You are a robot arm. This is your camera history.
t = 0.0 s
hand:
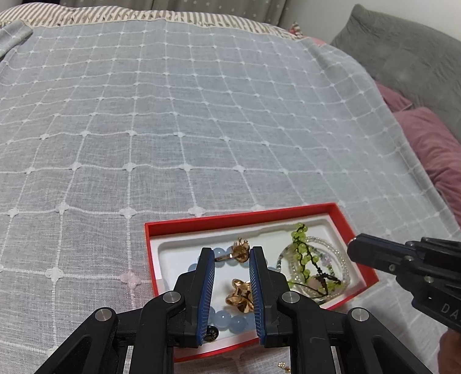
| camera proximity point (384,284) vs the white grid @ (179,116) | point (384,284) |
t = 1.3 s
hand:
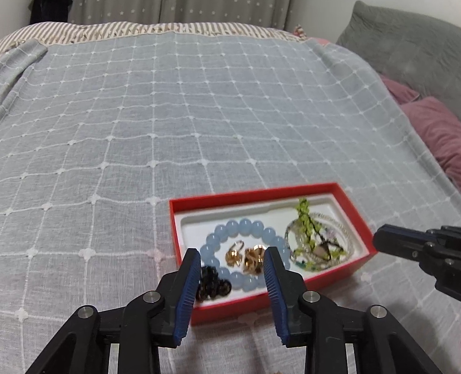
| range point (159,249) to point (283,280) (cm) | 15.3 |
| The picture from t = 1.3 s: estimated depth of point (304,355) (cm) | 14.6 |
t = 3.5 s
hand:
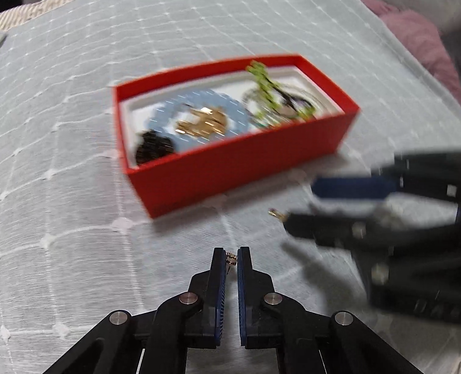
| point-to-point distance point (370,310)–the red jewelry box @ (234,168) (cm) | 14.5 |
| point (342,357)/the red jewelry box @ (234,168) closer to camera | point (342,357) |
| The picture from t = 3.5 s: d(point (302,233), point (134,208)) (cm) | 12.0 |
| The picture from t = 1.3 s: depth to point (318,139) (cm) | 44.1 |
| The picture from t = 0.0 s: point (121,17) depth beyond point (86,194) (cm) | 31.7 |
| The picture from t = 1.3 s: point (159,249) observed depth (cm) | 20.6 |
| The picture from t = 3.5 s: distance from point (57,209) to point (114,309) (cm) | 10.0 |
